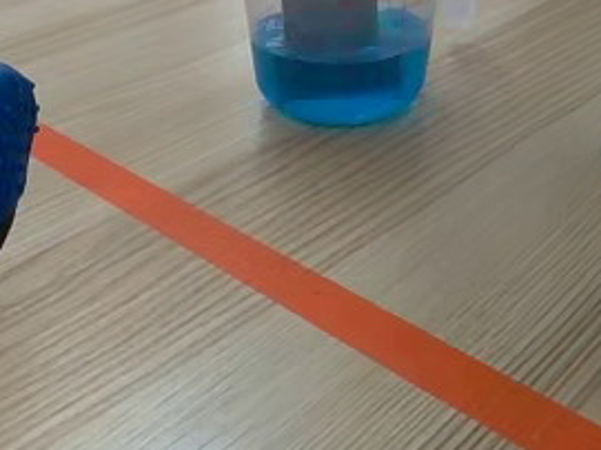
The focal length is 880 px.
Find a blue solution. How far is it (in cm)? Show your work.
Pixel: (360, 87)
Edges: (255, 74), (426, 64)
Size in the image = √((426 − 255)² + (74 − 64)²) = 171 px
True size ≈ 7.3 cm
Depth = focal length × true size / size in the image = 880 × 7.3 / 171 = 37.6 cm
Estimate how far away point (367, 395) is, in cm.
23.2
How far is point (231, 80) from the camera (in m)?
0.428
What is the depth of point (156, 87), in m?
0.424
